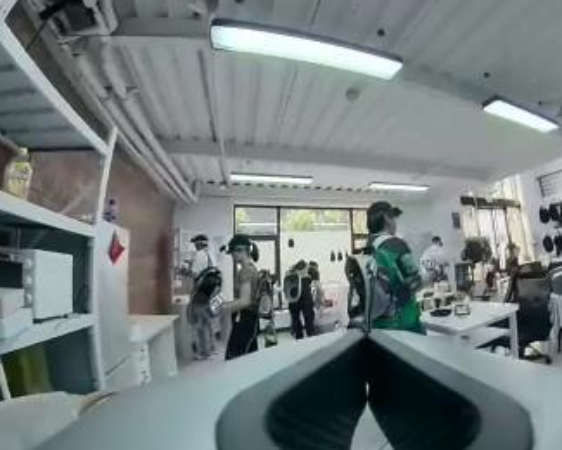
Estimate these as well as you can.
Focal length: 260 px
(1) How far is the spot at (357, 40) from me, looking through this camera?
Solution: It's 1.65 m away.
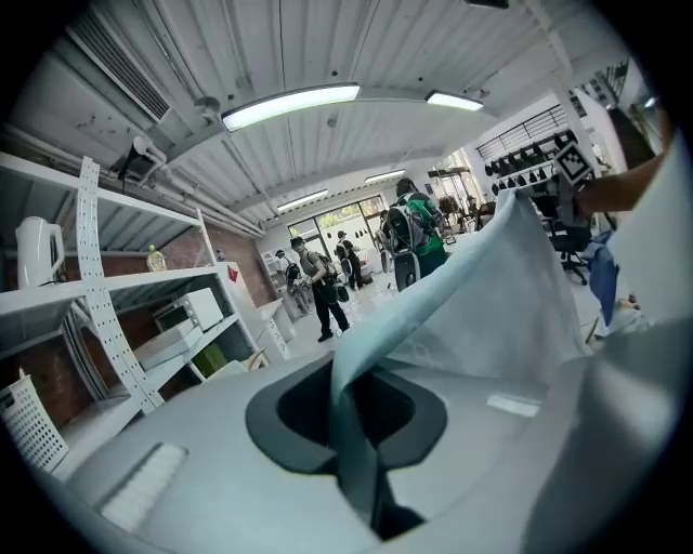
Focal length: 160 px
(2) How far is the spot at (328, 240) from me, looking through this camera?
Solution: It's 4.63 m away.
